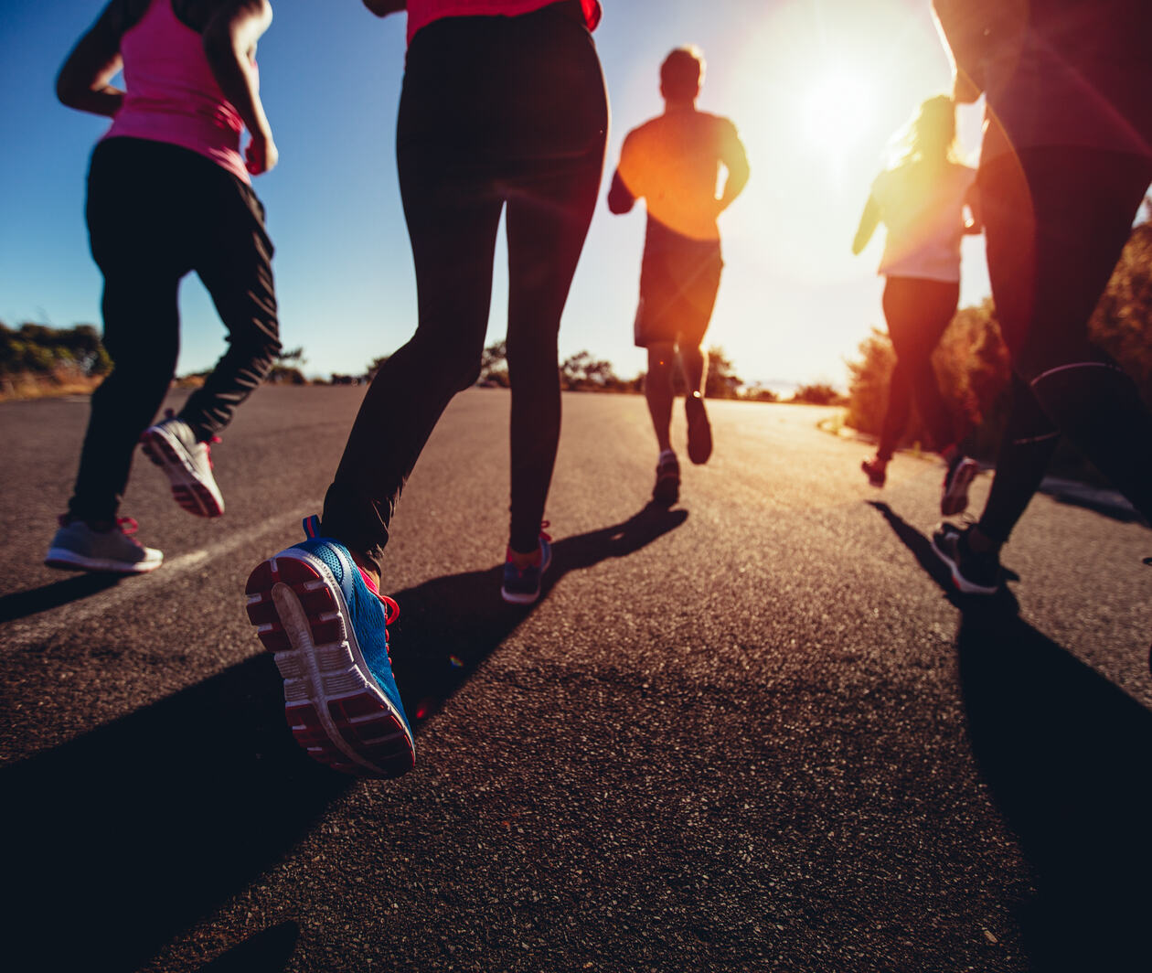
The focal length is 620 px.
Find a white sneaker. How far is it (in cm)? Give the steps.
Location: (101, 549)
Endpoints: (52, 544), (163, 555)
Span in pixels = √((163 − 52)² + (555 − 544)²) = 112 px
Real span ≈ 24.0 cm
Depth = focal length × real span ÷ span in pixels = 620 × 24.0 ÷ 112 = 132.9 cm
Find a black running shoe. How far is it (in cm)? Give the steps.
Location: (966, 561)
Endpoints: (937, 529), (996, 592)
Span in pixels = √((996 − 937)² + (592 − 529)²) = 86 px
Real span ≈ 20.5 cm
Depth = focal length × real span ÷ span in pixels = 620 × 20.5 ÷ 86 = 147.8 cm
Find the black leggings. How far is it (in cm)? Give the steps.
Location: (141, 297)
Endpoints: (110, 518), (193, 153)
Span in pixels = √((193 − 110)² + (518 − 153)²) = 374 px
Real span ≈ 81.4 cm
Depth = focal length × real span ÷ span in pixels = 620 × 81.4 ÷ 374 = 134.9 cm
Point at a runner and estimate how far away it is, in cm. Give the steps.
Location: (677, 248)
Endpoints: (674, 500), (685, 48)
Span in pixels = √((685 − 674)² + (500 − 48)²) = 452 px
Real span ≈ 161.9 cm
Depth = focal length × real span ÷ span in pixels = 620 × 161.9 ÷ 452 = 222.1 cm
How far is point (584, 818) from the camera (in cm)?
80.3
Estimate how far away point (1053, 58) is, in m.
1.158
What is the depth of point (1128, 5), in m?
1.104
